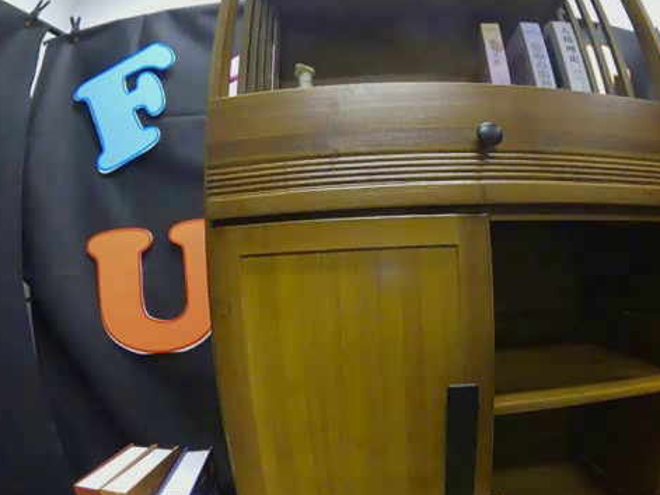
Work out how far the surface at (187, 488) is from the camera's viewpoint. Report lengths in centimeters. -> ~40.3 centimetres
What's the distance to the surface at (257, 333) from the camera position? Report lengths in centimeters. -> ~40.6 centimetres
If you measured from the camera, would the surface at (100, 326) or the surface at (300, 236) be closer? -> the surface at (300, 236)
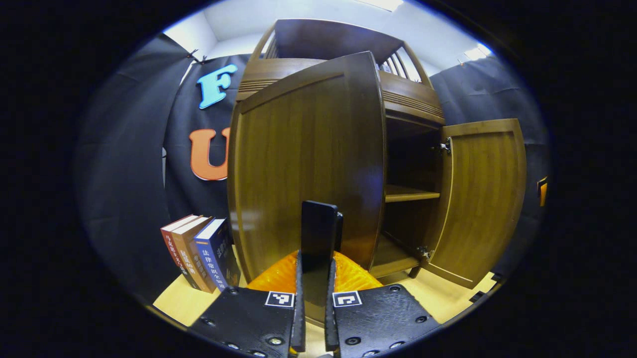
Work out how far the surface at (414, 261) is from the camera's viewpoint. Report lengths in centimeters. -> ~39.1 centimetres
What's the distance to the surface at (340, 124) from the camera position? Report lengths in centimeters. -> ~14.1 centimetres
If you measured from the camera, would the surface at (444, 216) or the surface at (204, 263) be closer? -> the surface at (204, 263)
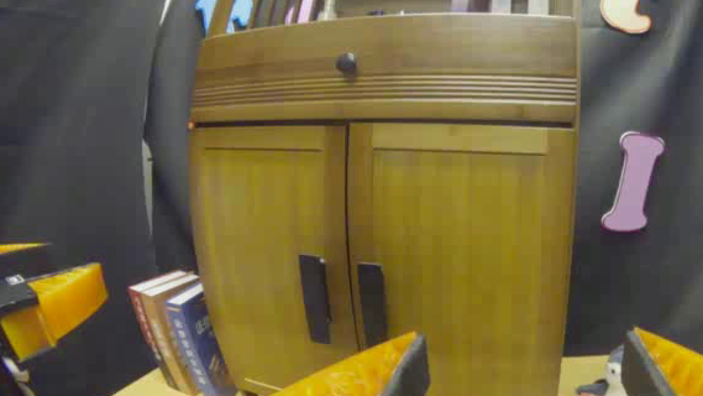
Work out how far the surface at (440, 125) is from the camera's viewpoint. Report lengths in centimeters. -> ~45.6 centimetres
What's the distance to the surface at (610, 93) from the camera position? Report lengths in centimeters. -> ~83.6 centimetres
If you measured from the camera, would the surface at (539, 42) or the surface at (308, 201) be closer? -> the surface at (539, 42)
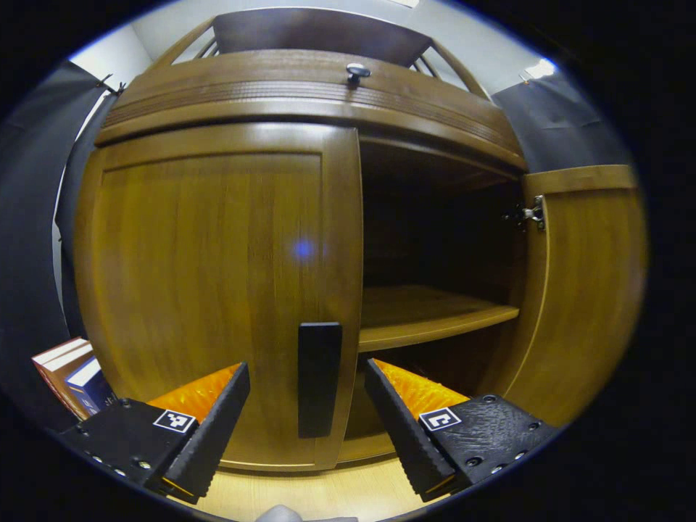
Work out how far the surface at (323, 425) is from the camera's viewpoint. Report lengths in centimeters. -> ~17.1 centimetres
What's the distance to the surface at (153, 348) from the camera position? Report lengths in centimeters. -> ~13.6 centimetres
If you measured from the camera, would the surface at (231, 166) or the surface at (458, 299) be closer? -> the surface at (231, 166)
